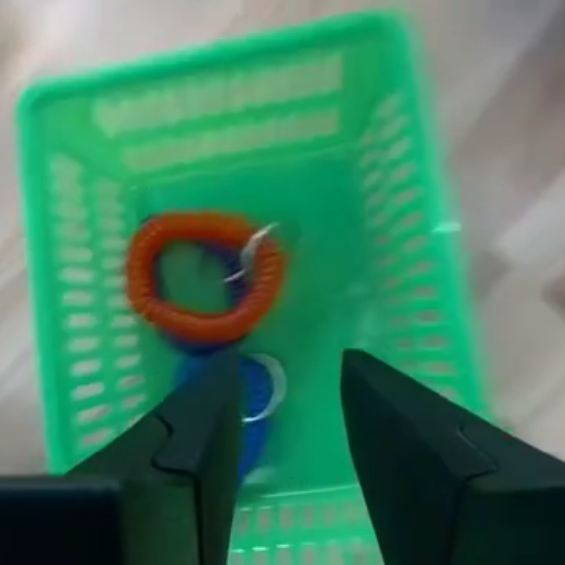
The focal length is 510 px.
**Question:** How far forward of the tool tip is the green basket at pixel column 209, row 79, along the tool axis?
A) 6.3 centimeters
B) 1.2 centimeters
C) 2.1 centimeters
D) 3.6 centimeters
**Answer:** A)

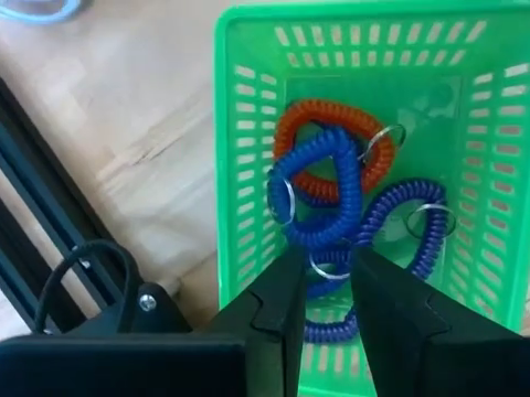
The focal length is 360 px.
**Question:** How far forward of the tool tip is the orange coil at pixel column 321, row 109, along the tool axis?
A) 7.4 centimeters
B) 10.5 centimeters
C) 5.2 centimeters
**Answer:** A)

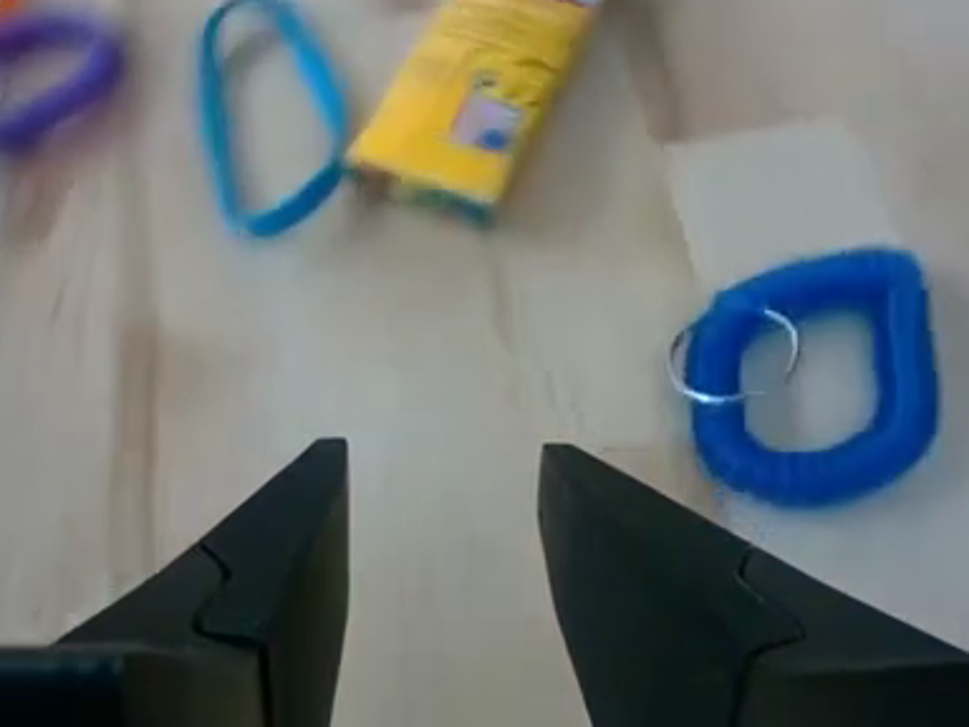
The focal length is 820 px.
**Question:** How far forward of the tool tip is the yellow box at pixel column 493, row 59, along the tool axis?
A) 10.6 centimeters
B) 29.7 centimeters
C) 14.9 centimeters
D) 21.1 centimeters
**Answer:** A)

